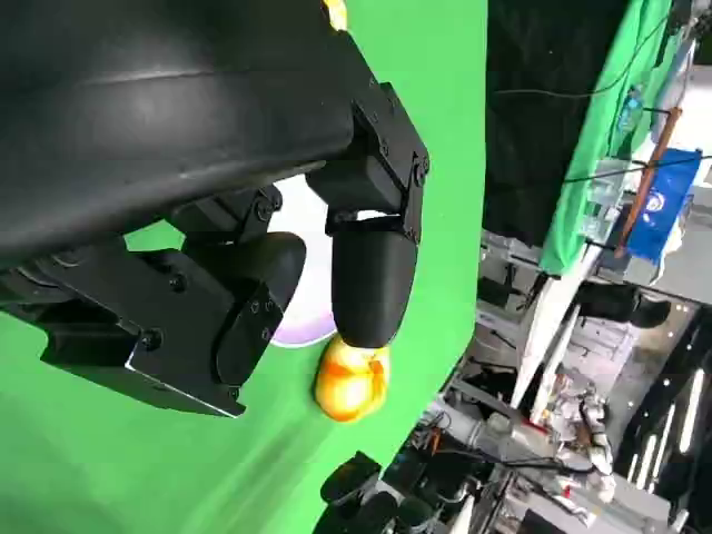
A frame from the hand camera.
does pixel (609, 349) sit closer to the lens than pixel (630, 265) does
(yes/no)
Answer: No.
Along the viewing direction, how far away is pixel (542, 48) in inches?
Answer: 29.8
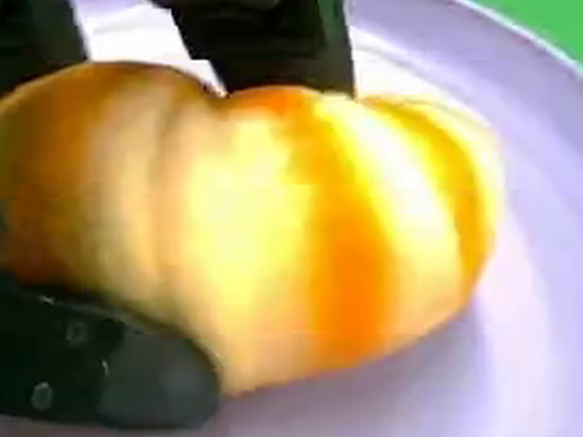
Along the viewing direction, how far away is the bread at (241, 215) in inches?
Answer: 5.0
